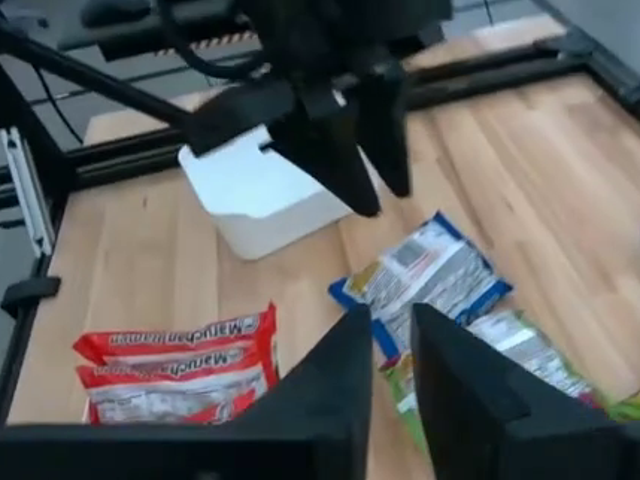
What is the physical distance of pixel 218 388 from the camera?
0.320 meters

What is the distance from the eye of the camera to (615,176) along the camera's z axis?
0.518 metres

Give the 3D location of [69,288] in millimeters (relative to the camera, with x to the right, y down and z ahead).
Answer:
(-271, 53, 541)

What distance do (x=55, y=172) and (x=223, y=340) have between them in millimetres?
426

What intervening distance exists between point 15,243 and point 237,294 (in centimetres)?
36.1

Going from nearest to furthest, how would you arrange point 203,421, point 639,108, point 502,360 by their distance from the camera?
1. point 502,360
2. point 203,421
3. point 639,108

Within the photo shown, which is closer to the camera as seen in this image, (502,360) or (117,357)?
(502,360)

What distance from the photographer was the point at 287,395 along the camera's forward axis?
6.5 centimetres

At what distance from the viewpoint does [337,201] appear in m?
0.523

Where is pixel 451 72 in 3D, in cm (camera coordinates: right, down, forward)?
(18.9, -24.0, 68.3)

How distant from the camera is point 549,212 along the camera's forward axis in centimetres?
50.0

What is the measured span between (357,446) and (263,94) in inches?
6.88

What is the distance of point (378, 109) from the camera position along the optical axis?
0.970ft

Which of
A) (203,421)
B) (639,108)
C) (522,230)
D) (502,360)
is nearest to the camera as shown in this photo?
(502,360)

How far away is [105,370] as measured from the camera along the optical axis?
33.5 centimetres

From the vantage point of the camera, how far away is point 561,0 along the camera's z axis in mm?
2579

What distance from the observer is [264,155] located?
57.6 centimetres

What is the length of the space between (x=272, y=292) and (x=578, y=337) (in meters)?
0.285

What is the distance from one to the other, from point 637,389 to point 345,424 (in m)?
0.408

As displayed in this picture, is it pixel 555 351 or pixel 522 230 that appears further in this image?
pixel 522 230

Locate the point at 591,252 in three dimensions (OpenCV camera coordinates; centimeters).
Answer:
(26.7, 1.2, 45.8)

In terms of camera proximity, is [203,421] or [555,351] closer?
[203,421]

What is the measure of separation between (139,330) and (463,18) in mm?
2581
